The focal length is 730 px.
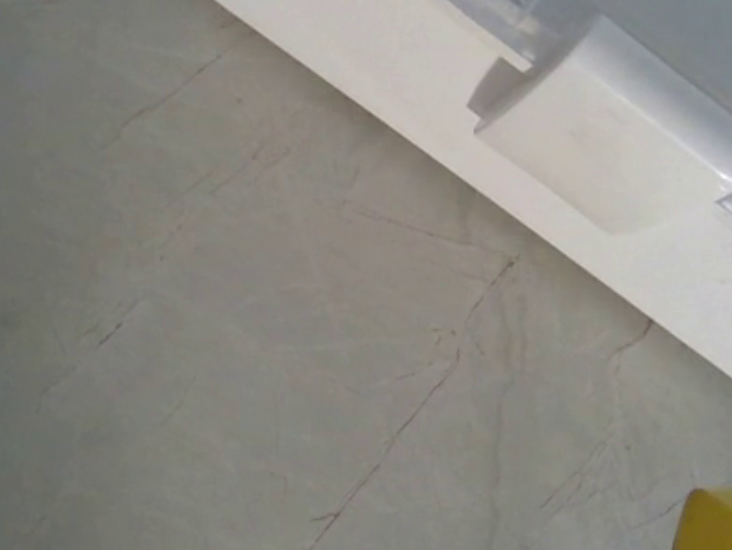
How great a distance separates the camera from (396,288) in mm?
224

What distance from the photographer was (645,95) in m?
0.146

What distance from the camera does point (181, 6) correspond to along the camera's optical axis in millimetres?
222

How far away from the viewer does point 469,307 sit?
0.231 metres

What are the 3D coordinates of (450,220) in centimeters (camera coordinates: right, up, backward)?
(2.7, 1.8, -23.6)

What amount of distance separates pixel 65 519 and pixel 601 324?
0.564ft

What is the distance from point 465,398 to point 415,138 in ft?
0.260

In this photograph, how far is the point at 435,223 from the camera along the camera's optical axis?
0.233 meters

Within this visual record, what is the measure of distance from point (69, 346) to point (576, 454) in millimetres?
154

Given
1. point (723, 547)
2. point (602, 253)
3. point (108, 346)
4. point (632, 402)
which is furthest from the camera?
point (632, 402)

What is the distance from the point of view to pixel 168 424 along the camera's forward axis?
194 mm

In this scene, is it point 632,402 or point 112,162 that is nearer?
point 112,162

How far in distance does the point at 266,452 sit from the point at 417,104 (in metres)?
0.105

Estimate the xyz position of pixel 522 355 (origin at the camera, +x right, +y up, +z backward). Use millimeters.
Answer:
(49, -25, -233)

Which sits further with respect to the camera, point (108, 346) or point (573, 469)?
point (573, 469)

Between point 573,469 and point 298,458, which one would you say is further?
point 573,469

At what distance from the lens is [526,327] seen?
0.236 m

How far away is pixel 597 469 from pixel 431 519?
2.26 inches

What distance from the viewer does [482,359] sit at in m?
0.229

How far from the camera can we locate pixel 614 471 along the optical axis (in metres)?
0.235

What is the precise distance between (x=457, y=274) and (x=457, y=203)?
2.3 cm

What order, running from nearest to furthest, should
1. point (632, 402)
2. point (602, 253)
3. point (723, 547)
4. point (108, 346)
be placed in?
point (723, 547) < point (108, 346) < point (602, 253) < point (632, 402)

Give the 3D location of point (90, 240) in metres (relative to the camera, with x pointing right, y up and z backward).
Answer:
(-0.077, 0.010, -0.198)
